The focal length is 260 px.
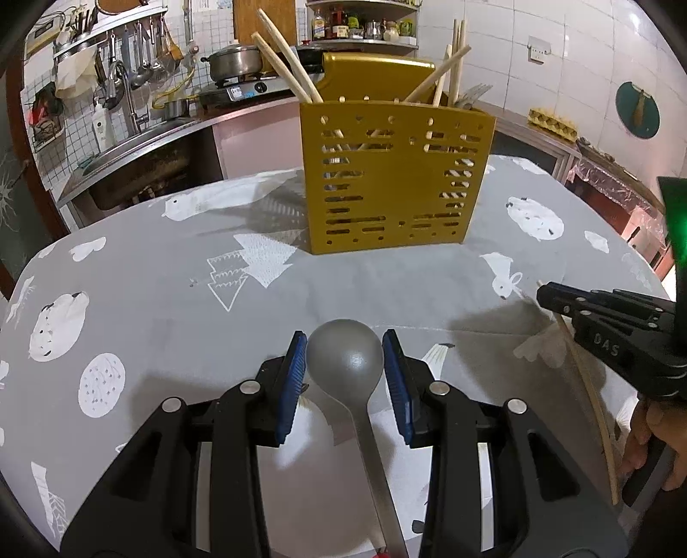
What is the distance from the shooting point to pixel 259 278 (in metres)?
0.21

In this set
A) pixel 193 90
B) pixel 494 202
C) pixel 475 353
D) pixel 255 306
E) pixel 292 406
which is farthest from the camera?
pixel 193 90

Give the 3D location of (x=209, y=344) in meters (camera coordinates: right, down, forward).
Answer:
(-0.094, 0.050, 0.165)

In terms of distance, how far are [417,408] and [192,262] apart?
0.23 meters

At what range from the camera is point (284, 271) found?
215mm

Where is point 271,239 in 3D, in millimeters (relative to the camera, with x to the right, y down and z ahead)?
(-68, -32, 244)

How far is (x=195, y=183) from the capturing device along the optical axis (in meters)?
1.09

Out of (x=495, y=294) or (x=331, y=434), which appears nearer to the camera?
(x=331, y=434)

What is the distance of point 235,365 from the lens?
6.16 inches

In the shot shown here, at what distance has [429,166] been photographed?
0.19 meters

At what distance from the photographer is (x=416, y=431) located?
65mm

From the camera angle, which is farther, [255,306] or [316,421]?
[255,306]

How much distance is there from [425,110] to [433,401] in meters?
0.17

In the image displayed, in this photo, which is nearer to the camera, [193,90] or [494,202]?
[494,202]

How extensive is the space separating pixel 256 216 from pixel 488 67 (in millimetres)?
1789

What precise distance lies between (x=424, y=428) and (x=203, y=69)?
1612 mm

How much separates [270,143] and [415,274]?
1.05 metres

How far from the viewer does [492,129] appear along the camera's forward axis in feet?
0.54

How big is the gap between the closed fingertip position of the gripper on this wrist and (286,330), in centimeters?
6.0

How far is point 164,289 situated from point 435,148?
0.825 ft

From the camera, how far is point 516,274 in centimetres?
21.4

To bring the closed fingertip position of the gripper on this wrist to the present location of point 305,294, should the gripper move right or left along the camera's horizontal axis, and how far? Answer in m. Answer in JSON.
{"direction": "left", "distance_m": 0.028}

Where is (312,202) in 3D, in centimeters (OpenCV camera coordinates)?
(-2.3, -5.4, 19.7)

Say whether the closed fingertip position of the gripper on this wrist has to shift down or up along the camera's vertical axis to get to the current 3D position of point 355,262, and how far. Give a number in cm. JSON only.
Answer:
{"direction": "up", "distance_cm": 4.5}

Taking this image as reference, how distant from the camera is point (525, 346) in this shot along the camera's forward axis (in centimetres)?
16.2

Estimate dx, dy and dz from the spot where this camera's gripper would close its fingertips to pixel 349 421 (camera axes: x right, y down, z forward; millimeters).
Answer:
(4, 49, 4)

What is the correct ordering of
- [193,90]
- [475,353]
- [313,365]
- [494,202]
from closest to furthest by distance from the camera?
[313,365] < [475,353] < [494,202] < [193,90]
